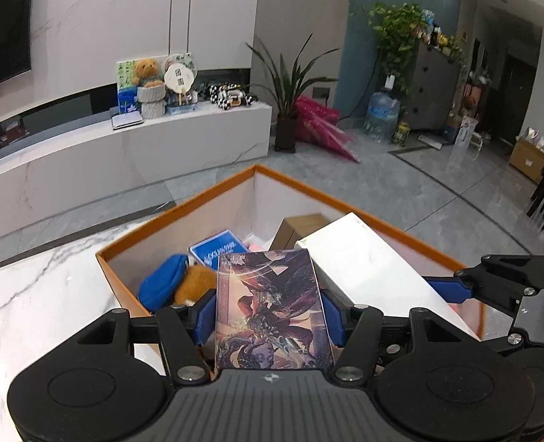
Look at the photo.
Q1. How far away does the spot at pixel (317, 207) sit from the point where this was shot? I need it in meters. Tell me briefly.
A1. The spot at pixel (317, 207) sits about 0.30 metres away.

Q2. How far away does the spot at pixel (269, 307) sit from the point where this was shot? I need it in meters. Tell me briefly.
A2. The spot at pixel (269, 307) sits about 0.13 metres away.

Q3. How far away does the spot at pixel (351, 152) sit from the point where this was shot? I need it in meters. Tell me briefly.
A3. The spot at pixel (351, 152) sits about 1.63 metres away.

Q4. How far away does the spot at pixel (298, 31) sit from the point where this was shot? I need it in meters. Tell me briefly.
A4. The spot at pixel (298, 31) sits about 1.41 metres away.

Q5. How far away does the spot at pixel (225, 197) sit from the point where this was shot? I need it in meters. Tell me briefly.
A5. The spot at pixel (225, 197) sits about 0.29 metres away.

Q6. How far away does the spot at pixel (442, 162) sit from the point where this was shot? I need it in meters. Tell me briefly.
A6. The spot at pixel (442, 162) sits about 1.96 metres away.

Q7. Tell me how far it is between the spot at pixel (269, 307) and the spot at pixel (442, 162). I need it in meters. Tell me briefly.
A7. Estimated: 2.41 metres.

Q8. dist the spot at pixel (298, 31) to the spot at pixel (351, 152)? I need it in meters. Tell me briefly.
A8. The distance is about 0.88 metres.

